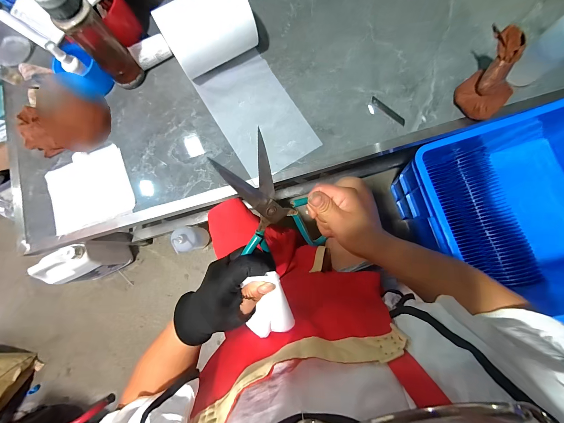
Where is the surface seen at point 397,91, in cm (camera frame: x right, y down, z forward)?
(28.4, -29.4, 59.0)

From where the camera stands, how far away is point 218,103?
60.5 cm

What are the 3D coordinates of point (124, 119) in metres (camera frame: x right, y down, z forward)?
(-0.400, -0.233, 0.609)

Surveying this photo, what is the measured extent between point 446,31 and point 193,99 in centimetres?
65.0

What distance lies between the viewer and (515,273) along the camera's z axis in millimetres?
731

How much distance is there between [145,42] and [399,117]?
2.095 ft

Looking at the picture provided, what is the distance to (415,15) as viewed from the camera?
597mm

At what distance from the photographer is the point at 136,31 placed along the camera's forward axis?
0.63 metres

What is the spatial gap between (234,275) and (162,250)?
872mm

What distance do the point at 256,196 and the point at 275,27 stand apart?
0.60m

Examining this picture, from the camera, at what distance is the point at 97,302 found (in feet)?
3.21

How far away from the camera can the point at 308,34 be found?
0.61 meters

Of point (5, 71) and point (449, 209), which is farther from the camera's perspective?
point (449, 209)

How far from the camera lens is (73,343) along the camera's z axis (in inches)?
37.78

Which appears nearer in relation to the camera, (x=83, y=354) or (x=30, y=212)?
(x=30, y=212)

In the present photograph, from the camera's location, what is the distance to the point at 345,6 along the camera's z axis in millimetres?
619

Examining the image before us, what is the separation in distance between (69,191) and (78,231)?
0.324 ft

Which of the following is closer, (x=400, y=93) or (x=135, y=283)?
(x=400, y=93)

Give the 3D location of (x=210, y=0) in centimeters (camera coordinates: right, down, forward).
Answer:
(-14.8, -43.7, 49.9)

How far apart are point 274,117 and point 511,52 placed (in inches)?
19.20

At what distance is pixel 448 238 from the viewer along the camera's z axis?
602mm

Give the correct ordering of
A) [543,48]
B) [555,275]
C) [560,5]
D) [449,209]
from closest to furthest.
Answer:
[543,48]
[560,5]
[449,209]
[555,275]

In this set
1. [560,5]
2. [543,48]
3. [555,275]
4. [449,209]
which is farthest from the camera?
[555,275]
